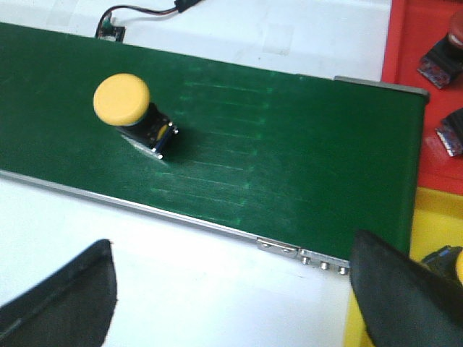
Distance and direction, both horizontal and vertical, from the gripper's aim to the yellow button at (121, 97)? Round it. Write numbers in words.
Left eight centimetres, then up three centimetres
The red tray at (418, 23) — how much sideways and how much up or down to line up? Round it. Write numbers in words.
Right twenty-one centimetres, then up eight centimetres
right shift needed to reach the yellow tray at (438, 218)? Reply YES or NO.
YES
How far is the green conveyor belt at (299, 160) from the end effector fingertips? Round it. Write numbers in words.
Nineteen centimetres
